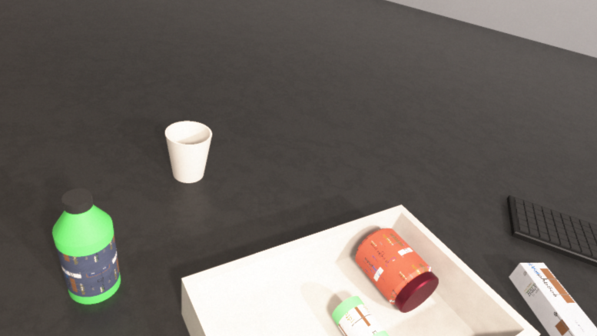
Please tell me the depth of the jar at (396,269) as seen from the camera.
55.1 cm
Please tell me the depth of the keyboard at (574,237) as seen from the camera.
77.7 cm
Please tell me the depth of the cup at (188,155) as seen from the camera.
68.0 cm
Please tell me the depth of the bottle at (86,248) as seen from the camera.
44.5 cm
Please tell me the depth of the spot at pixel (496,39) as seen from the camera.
207.3 cm
